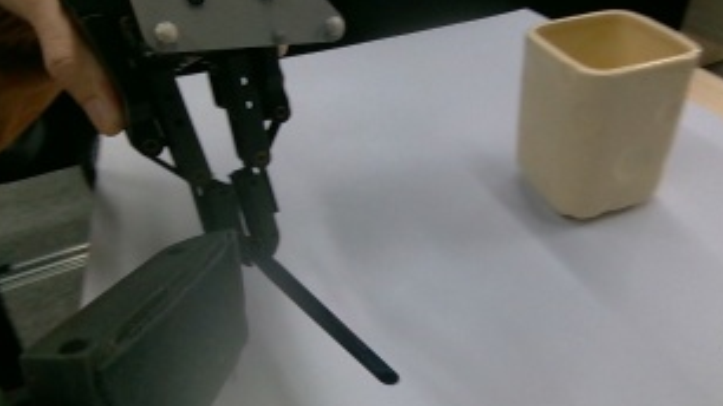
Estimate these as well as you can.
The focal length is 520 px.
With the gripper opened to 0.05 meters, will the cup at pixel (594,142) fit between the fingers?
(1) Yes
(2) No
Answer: (2) No
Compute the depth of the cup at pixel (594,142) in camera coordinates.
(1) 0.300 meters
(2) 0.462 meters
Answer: (1) 0.300 meters
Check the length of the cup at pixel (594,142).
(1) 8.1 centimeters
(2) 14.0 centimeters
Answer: (2) 14.0 centimeters
